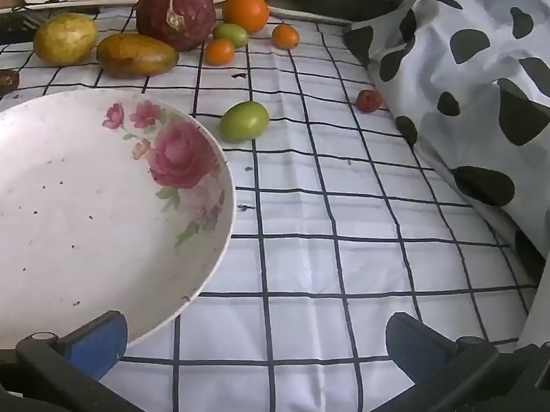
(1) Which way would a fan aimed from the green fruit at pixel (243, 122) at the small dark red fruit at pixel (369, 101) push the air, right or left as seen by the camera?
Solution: right
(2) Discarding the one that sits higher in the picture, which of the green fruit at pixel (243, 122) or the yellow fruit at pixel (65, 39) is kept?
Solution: the green fruit
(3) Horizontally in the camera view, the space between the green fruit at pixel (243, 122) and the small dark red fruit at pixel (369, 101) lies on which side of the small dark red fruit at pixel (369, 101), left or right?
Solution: left
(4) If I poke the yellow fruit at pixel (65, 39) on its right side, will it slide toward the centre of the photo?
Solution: no
